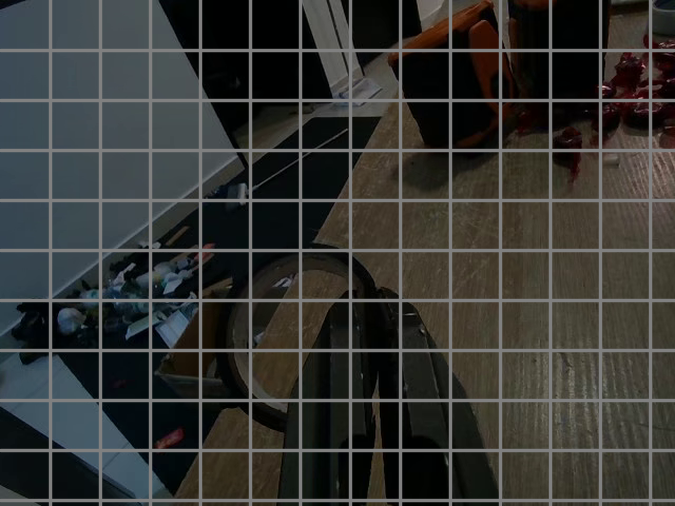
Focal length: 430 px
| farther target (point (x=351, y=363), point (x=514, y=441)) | Point (x=514, y=441) |
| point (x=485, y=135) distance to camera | 12.7 inches |
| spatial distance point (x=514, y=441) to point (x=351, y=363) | 4.7 inches |
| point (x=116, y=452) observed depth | 42.6 inches |
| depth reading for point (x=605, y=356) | 6.9 inches |
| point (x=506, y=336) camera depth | 7.8 inches |
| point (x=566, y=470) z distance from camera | 5.9 inches |
